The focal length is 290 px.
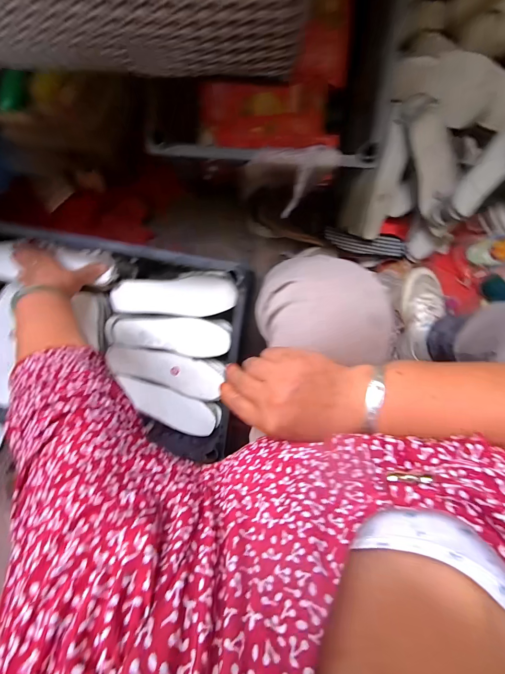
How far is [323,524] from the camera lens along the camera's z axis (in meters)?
0.19

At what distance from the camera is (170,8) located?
0.28 m

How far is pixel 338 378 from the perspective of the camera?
24.6 cm

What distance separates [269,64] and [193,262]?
0.27 m

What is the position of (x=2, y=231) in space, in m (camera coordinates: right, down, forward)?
(-0.419, -0.177, 0.490)

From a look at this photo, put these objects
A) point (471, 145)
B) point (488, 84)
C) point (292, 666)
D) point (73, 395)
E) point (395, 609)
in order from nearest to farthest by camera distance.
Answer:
1. point (292, 666)
2. point (395, 609)
3. point (73, 395)
4. point (488, 84)
5. point (471, 145)

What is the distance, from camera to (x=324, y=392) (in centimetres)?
24.1

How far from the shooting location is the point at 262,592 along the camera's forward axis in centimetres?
16.2

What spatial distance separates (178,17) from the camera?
0.29 meters

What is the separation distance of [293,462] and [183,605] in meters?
0.11

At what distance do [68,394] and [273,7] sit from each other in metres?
0.43

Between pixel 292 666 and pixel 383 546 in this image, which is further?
pixel 383 546

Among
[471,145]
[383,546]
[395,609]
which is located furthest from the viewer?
[471,145]

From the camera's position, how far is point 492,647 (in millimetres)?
139

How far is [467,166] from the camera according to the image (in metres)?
0.56

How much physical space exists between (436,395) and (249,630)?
0.20 m

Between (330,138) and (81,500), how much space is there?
0.69 meters

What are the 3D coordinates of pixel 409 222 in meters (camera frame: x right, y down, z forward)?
(0.352, -0.256, 0.654)

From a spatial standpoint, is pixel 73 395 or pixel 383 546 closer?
pixel 383 546

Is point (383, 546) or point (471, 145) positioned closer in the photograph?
point (383, 546)

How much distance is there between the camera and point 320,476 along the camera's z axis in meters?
0.21

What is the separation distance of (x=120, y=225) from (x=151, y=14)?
456 millimetres

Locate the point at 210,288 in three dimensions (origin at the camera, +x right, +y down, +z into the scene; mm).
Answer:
(-74, -86, 517)
